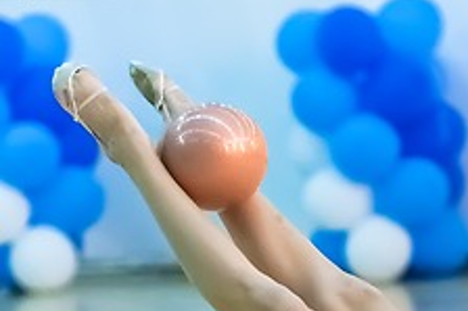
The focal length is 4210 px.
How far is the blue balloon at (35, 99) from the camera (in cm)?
1621.9
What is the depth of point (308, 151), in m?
16.172
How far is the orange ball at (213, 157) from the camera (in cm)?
678.1
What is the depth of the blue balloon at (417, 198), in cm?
1588.3
